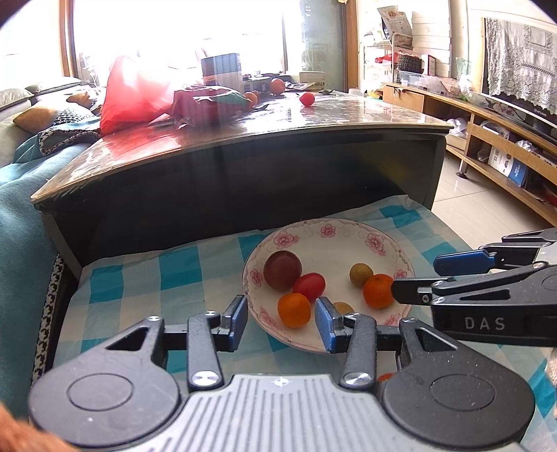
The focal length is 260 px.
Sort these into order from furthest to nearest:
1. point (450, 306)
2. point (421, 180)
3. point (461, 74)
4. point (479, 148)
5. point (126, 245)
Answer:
point (461, 74) > point (479, 148) > point (421, 180) > point (126, 245) > point (450, 306)

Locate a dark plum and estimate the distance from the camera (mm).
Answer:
(283, 270), 265 mm

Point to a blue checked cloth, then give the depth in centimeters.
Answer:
[140, 285], 29.8 centimeters

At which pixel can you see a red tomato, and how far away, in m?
(309, 283), 0.254 m

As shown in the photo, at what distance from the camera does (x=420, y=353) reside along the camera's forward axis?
0.067 metres

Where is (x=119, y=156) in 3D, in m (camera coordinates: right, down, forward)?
(-0.206, -0.108, 0.274)

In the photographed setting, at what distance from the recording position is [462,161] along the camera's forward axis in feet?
3.488

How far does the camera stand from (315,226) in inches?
12.98

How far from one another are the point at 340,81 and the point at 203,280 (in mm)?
2886

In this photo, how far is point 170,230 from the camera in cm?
32.8

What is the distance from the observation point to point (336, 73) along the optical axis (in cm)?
235.1

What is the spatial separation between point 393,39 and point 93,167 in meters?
2.080

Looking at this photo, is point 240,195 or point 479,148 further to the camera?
point 479,148

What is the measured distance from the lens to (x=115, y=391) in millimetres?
48

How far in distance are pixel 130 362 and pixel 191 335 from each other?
1.06 inches

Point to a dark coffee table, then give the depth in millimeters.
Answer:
(313, 129), 284 millimeters

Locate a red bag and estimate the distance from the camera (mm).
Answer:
[132,94], 458 mm

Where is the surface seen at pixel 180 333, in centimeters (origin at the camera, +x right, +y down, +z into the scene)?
(-4.0, 3.7, 9.3)

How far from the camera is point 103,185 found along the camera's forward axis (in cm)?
25.2

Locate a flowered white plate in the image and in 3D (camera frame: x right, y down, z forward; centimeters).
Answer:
(333, 226), at (6.8, -1.9, 32.7)

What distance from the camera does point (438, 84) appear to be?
1100 mm

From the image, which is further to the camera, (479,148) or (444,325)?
(479,148)

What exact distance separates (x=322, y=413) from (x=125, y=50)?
2.932 metres
